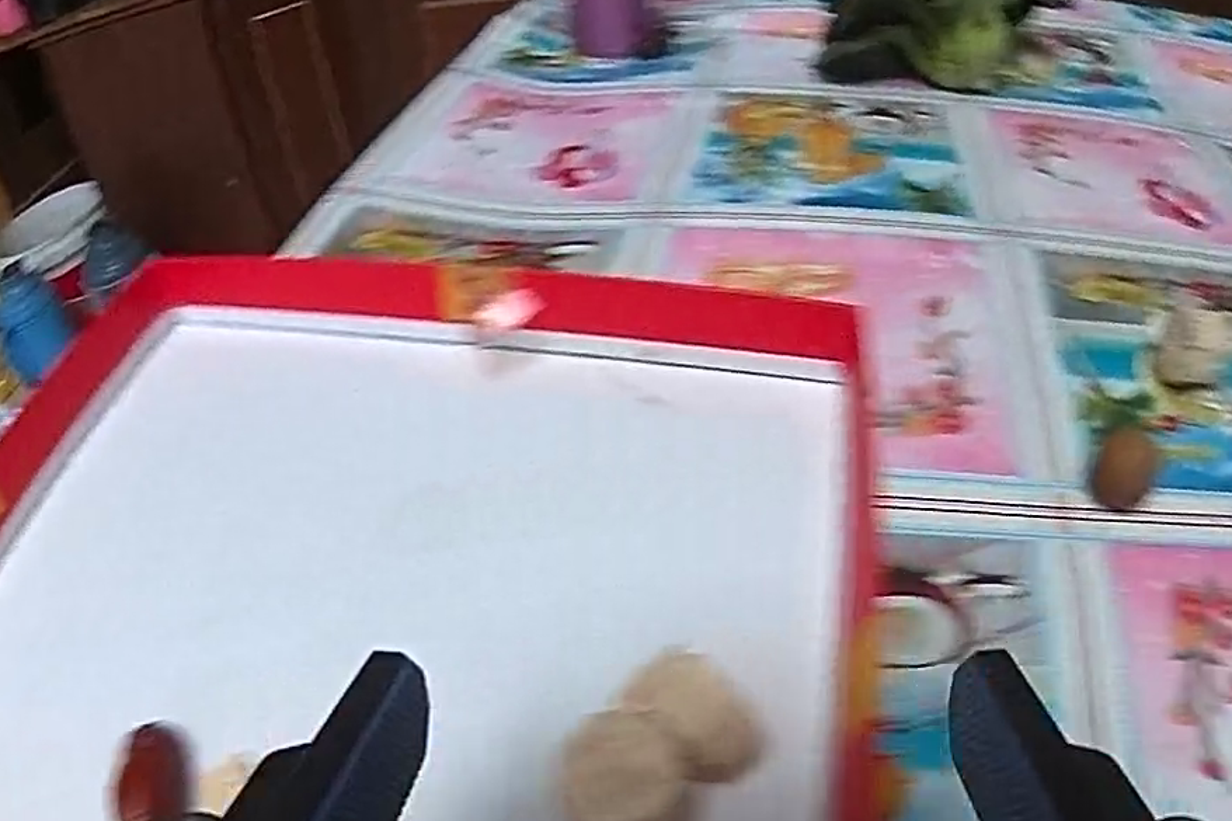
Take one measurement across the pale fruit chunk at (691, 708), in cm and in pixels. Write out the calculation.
Physical span ≈ 2.9 cm
Edge pixels: (648, 663), (749, 768)
Span in the image = √((749 − 648)² + (768 − 663)²) = 146 px
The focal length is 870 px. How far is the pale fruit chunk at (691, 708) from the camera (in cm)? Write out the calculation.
Depth = focal length × physical span / span in the image = 870 × 2.9 / 146 = 17.3 cm
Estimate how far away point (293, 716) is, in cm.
18.1
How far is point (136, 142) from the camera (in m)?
1.27
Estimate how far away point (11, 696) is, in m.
0.18
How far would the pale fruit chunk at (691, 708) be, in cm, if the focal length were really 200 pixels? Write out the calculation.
Depth = focal length × physical span / span in the image = 200 × 2.9 / 146 = 4.0 cm
